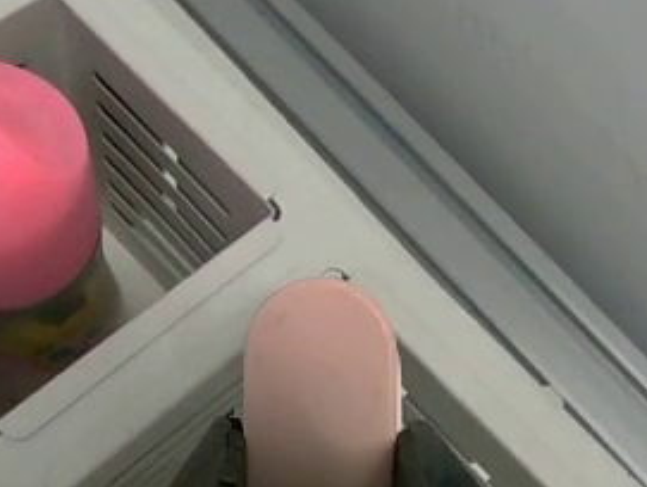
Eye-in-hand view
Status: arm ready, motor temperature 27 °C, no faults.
Give me the range from the camera to the point at (614,132). (in inches) Just the number.
13.7
Work out which of the point at (15,354) and the point at (323,361) is closer to the camera.
point at (323,361)
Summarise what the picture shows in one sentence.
A flat, rounded, pale pink object sits between dark gripper fingers at the bottom edge, with a bright pink-topped container in a slotted compartment to the left.
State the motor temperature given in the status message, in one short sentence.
The motor temperature is 27 °C.
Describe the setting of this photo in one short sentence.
The view is of a pale plastic frame with recessed, slotted compartments, beside a grey ledge.
How far into the scene is the point at (516,278), counting from the camera (inches)? Just the number.
14.9
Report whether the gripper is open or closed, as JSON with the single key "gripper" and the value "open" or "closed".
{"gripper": "closed"}
